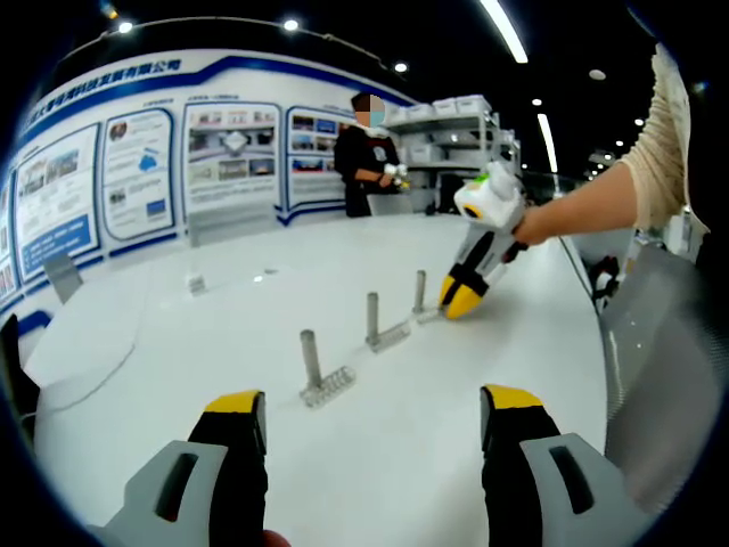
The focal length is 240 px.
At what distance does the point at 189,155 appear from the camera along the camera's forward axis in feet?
4.454

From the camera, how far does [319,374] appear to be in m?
0.193

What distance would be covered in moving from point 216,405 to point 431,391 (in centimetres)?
17.0

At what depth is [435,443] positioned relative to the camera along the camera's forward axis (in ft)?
0.459

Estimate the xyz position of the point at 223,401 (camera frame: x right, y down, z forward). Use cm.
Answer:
(-6.3, 5.3, 8.1)

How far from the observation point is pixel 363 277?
1.491ft

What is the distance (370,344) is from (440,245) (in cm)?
54.0

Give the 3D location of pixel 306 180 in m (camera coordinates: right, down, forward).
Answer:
(-0.627, -0.996, 2.243)

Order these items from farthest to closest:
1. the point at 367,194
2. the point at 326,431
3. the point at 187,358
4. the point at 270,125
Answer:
the point at 270,125
the point at 367,194
the point at 187,358
the point at 326,431

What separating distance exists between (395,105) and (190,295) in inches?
138.58

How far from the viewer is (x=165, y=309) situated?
1.029 ft

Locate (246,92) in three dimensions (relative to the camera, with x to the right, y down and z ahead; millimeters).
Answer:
(-1103, -1679, 1481)

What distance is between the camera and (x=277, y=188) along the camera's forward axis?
6.734 ft

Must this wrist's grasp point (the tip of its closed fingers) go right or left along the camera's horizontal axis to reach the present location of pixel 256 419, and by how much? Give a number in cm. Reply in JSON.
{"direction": "left", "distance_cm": 4.8}

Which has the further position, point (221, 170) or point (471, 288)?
point (221, 170)

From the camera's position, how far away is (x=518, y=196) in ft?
0.791

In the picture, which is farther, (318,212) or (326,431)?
(318,212)

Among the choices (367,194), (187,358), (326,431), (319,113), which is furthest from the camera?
(319,113)

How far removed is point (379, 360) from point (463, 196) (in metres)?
0.212

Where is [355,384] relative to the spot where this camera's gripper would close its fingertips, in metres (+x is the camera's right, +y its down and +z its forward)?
(-0.015, 0.036, 0.087)

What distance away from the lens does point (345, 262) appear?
0.549m

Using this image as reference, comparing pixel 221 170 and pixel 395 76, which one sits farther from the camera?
pixel 395 76

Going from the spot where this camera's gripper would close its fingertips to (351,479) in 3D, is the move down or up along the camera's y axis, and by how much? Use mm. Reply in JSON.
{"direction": "down", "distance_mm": 70}

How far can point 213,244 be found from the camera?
0.843 m

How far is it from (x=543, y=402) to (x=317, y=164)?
2.573 m

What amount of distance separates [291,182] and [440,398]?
7.714ft

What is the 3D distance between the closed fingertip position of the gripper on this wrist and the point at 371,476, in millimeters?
68
